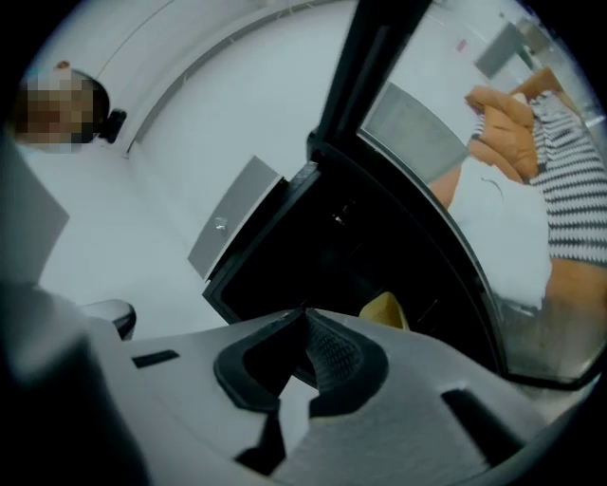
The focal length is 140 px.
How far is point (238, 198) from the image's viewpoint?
0.688 feet

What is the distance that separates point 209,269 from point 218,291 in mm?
48

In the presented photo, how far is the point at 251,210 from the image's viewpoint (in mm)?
212

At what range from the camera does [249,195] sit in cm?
20.7

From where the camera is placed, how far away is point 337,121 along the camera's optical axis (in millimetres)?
135

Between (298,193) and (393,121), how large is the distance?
16.2 cm

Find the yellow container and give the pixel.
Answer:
(387, 310)

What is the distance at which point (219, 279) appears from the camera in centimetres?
24.3

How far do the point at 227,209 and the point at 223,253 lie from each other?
7.7cm

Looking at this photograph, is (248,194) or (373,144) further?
(248,194)

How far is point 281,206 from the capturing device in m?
0.23

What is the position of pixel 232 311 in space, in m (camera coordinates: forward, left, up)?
(0.238, 0.136, -0.133)

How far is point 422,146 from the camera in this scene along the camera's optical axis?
111mm

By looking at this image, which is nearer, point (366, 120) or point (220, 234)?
point (366, 120)

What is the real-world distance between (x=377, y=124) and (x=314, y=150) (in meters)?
0.10

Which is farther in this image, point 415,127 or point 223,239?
point 223,239

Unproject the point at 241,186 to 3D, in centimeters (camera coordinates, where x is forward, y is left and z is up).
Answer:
(20.6, 10.0, 8.6)

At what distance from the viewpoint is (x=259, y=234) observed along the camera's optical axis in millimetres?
234
